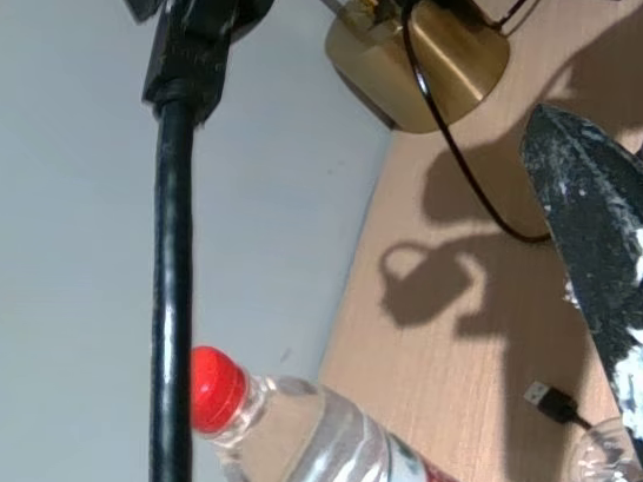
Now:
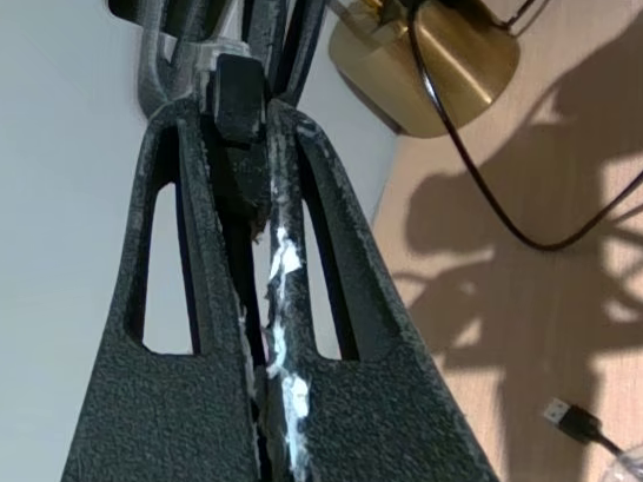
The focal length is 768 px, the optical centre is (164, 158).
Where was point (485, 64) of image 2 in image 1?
[477, 62]
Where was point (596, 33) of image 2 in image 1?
[583, 34]
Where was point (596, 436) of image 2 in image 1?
[573, 416]
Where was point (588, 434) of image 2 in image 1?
[566, 414]
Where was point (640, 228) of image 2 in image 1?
hidden
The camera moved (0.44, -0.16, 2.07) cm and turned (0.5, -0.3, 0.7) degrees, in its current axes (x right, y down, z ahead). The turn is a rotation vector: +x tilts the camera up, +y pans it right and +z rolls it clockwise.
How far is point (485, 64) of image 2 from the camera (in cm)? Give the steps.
Same point in image 1: (477, 62)
Lens distortion: small
With the camera's turn undone = (477, 62) rotated by (-0.5, 0.3, -0.7) degrees = (480, 65)
Parallax in x = 480 - 485 = -5 px, too small to triangulate
Estimated depth: about 62.6 cm
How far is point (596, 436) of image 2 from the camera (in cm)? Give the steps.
Same point in image 1: (573, 416)
Lens distortion: too large to triangulate
Estimated depth: about 38.9 cm
